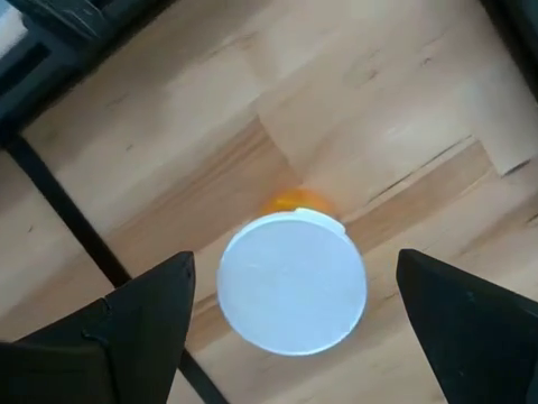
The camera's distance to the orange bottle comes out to 4 inches.
